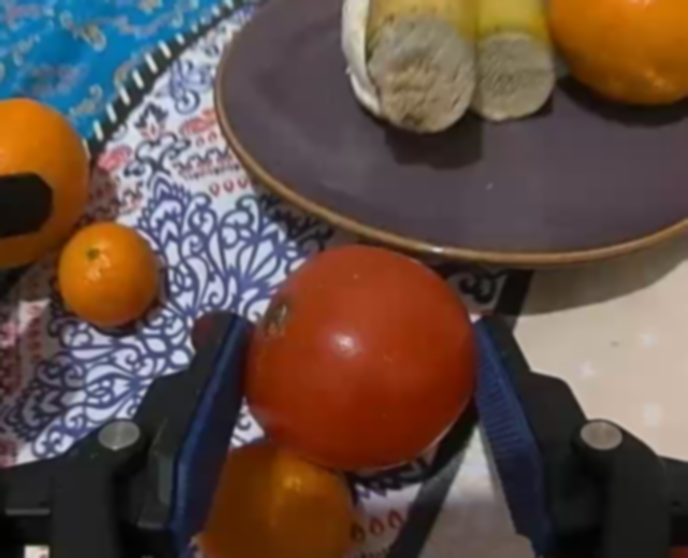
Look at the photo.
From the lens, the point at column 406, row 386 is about ten centimetres away.
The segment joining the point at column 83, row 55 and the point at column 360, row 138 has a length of seventeen centimetres.
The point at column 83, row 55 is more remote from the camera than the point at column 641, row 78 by nine centimetres.
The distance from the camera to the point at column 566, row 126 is eighteen centimetres.
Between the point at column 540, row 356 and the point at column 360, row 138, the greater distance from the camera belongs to the point at column 360, row 138.
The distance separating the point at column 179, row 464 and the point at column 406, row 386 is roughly four centimetres.
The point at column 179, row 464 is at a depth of eight centimetres.
